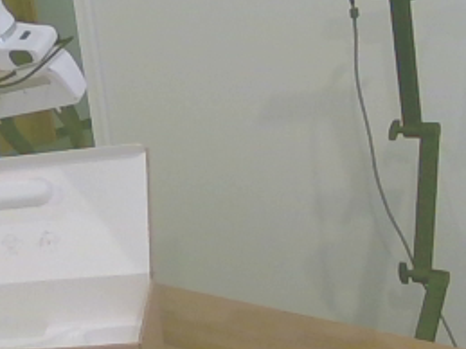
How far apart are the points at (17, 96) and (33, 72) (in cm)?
6.4
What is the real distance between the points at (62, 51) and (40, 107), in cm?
8.8
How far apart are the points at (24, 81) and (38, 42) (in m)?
0.069
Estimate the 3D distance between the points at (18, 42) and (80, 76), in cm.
9.3
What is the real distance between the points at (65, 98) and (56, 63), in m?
0.054
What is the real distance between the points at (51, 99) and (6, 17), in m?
0.125
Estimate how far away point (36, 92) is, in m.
0.982
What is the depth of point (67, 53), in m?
0.962
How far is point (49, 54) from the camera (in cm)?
93.5
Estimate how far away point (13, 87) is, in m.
0.991
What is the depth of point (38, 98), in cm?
98.7
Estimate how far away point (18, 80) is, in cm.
97.9
